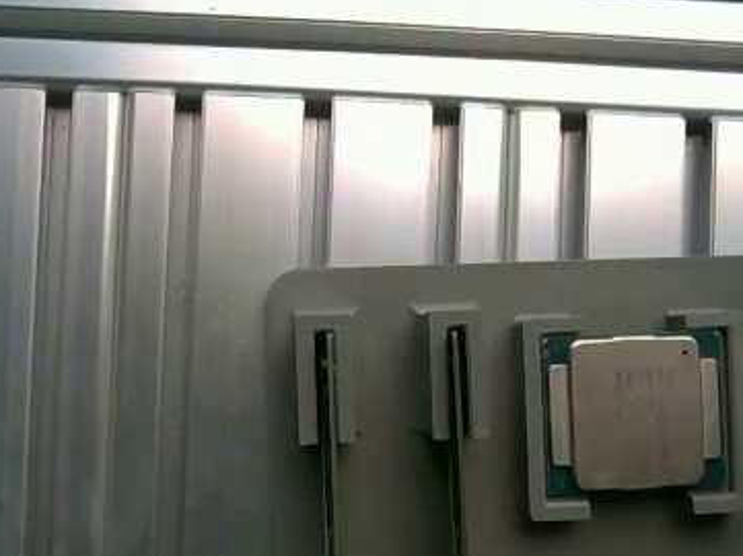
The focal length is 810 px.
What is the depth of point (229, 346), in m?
0.248
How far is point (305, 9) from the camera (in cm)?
25.2
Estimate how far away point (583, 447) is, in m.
0.227
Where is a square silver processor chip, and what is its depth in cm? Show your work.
Position in the image: (634, 386)
Edge pixels: (634, 338), (640, 487)
Size in pixels = √((640 − 634)² + (487 − 338)²) = 149 px
True size ≈ 4.2 cm
Depth = focal length × true size / size in pixels = 810 × 4.2 / 149 = 22.8 cm
